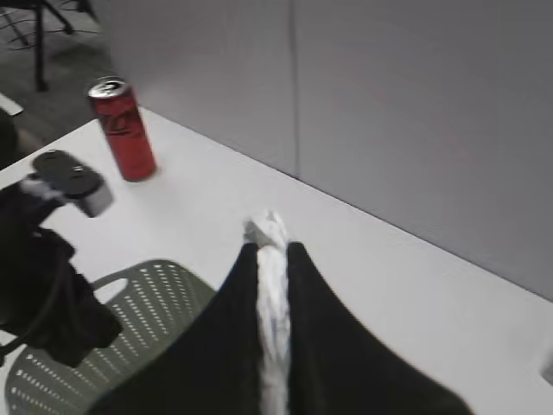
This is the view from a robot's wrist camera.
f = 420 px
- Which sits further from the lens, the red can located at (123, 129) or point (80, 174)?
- the red can located at (123, 129)
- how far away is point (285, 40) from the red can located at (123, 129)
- approx. 248 mm
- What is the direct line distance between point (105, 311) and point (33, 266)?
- approx. 76 mm
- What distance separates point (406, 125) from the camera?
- approx. 425 mm
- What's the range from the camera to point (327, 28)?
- approx. 414 mm
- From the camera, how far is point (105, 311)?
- approx. 310 mm
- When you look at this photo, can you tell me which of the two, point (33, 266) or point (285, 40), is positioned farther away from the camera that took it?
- point (285, 40)
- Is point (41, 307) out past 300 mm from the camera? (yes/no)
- no
